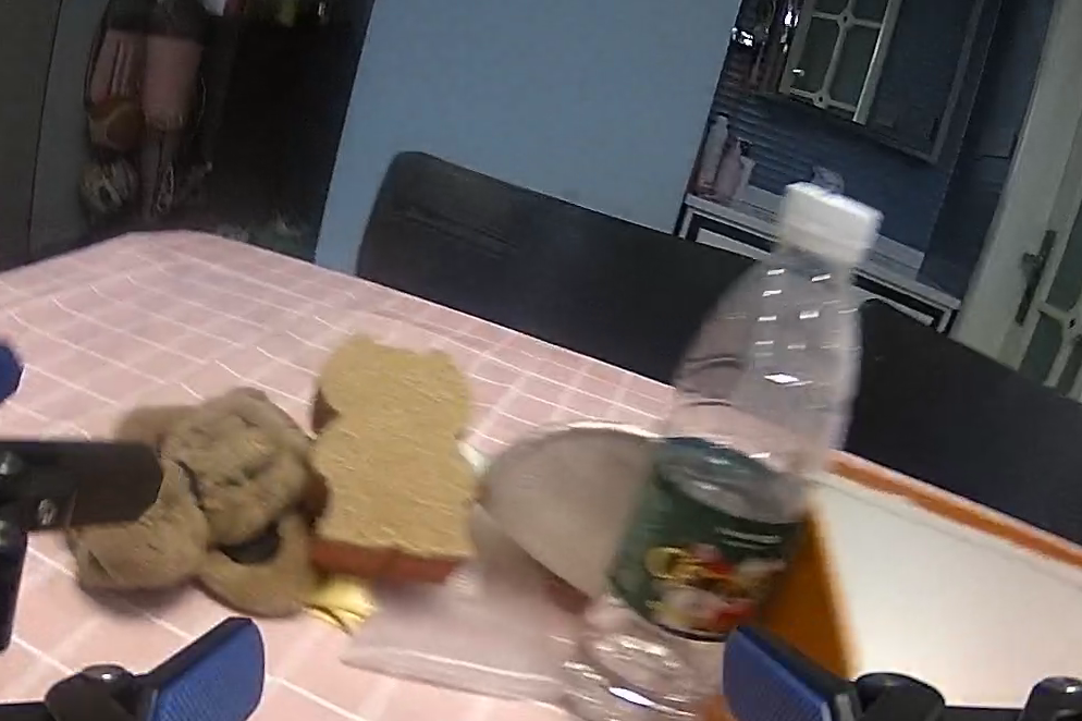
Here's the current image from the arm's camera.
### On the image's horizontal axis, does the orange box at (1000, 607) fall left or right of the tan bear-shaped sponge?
right

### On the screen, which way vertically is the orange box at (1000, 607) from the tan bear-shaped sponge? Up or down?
down

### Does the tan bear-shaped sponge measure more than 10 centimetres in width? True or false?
false

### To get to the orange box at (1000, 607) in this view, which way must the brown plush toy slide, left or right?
right

